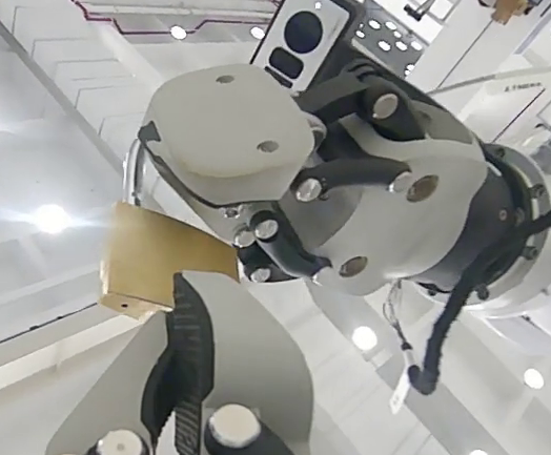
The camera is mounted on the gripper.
- Along the viewing direction, how far away is the spot at <18, 70>?
A. 4.2 m
B. 7.9 m
- A. 4.2 m
- Report the depth value at the spot at <447, 157>.
A. 0.2 m
B. 0.3 m
- A. 0.2 m
- whats closer to the camera the padlock near <155, 263> or the spot at <491, 212>
A. the spot at <491, 212>
B. the padlock near <155, 263>
- B. the padlock near <155, 263>
- What distance is the spot at <346, 137> from the camera at?
A. 0.2 m
B. 0.1 m
- A. 0.2 m
- Taking depth into account, what's the distance between the spot at <18, 70> and the spot at <346, 137>?
A. 1.8 m
B. 2.9 m
C. 4.8 m
D. 1.1 m
- C. 4.8 m
- Less than 7 m between the lens and the spot at <371, 391>?
A. Yes
B. No
- A. Yes
- What is the distance between the camera and the spot at <365, 328>?
A. 2.6 m
B. 4.3 m
C. 1.6 m
D. 1.0 m
- B. 4.3 m
